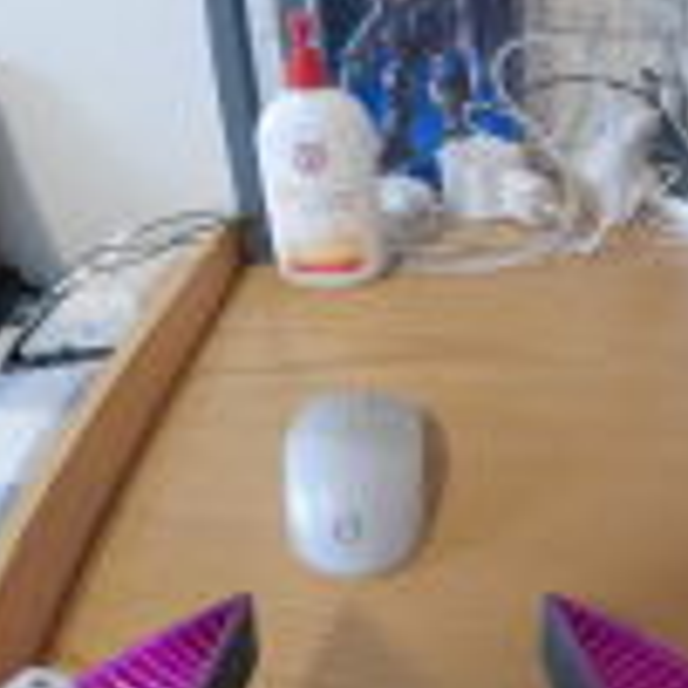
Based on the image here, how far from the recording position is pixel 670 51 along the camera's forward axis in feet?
1.630

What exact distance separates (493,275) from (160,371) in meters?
0.253

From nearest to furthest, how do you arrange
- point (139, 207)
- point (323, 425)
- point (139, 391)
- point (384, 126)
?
1. point (323, 425)
2. point (139, 391)
3. point (384, 126)
4. point (139, 207)

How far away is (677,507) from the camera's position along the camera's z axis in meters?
0.251

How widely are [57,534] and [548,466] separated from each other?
0.822 ft

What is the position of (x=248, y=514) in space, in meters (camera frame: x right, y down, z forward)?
(-0.049, 0.085, 0.289)

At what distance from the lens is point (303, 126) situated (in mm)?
377

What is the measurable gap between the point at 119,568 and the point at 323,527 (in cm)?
11.1

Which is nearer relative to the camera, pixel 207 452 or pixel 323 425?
pixel 323 425

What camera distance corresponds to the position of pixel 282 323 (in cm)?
42.5

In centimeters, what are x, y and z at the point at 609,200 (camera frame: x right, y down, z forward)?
(22.4, -12.5, 46.3)

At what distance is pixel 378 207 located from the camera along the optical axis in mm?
426

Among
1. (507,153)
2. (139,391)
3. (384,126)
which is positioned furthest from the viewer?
(384,126)

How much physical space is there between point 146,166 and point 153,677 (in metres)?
0.714

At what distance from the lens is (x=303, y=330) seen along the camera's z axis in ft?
1.358

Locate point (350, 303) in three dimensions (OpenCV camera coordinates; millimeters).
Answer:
(5, -30, 436)

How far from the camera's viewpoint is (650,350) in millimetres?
351

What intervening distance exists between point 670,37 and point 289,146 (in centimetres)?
42.6

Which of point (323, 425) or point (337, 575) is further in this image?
point (323, 425)

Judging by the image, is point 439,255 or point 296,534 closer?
point 296,534

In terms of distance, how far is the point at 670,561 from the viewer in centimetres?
22.7

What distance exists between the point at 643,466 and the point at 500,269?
8.52 inches

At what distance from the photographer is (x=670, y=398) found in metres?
0.314
